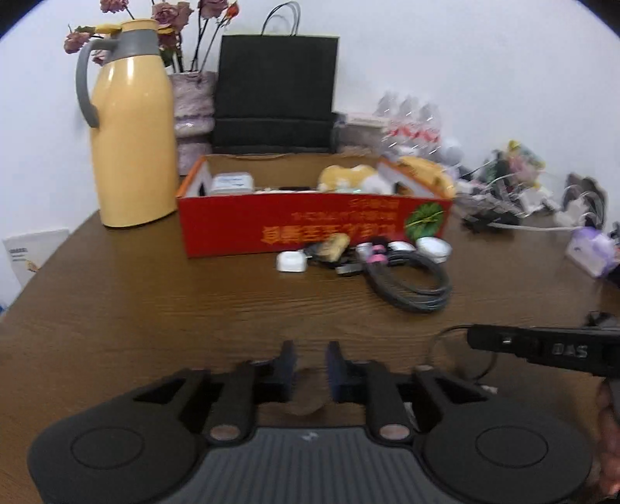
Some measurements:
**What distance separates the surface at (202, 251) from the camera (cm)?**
Approximately 29.5 cm.

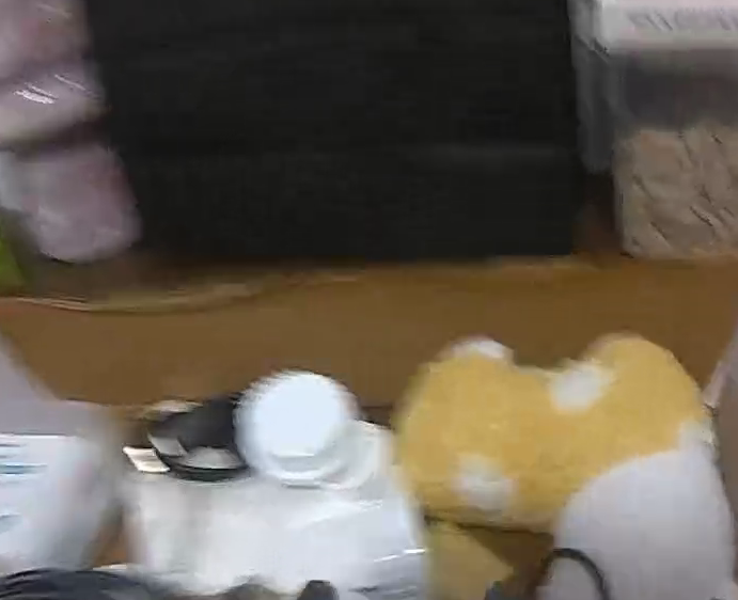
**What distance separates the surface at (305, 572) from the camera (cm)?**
Approximately 24.6 cm.

